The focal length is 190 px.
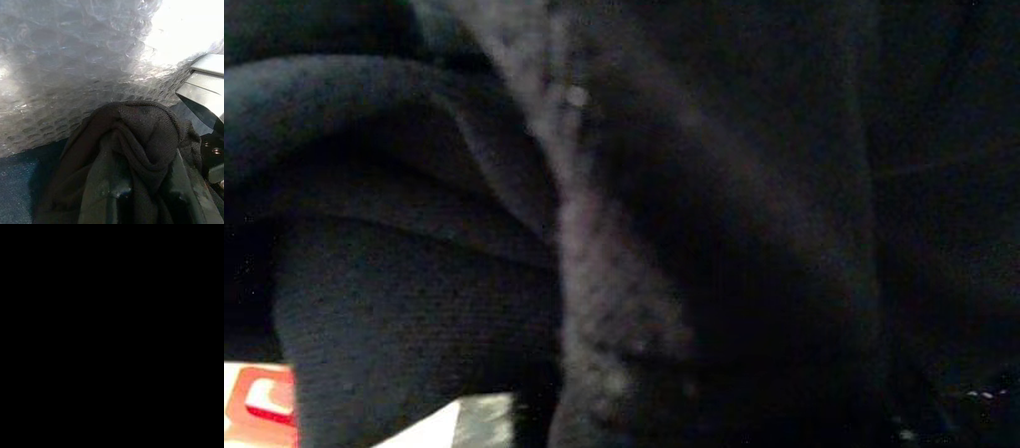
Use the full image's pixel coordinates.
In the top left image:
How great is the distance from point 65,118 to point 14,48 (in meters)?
0.05

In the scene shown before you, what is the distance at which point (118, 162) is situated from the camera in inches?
2.50

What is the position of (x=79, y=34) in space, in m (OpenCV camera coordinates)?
(-0.011, -0.027, 0.066)

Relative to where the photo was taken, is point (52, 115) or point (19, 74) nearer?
point (19, 74)

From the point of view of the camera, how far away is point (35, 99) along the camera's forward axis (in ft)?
0.28

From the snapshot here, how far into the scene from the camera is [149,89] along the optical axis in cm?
10.7

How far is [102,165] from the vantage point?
0.06 meters

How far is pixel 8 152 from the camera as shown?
0.387ft

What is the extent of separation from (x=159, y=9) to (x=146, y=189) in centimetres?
6.4

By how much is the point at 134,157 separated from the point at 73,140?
4.0 cm

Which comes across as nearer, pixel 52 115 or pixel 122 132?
pixel 122 132

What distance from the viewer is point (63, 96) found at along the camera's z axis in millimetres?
88

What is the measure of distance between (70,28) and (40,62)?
1.7 cm

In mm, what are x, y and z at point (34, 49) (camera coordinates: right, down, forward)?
(-26, -21, 66)

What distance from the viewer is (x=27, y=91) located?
79mm

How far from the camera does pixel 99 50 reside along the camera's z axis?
0.242 ft

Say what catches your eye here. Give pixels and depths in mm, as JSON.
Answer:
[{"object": "bunched black knit cloth", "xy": [132, 144], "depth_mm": 64}]
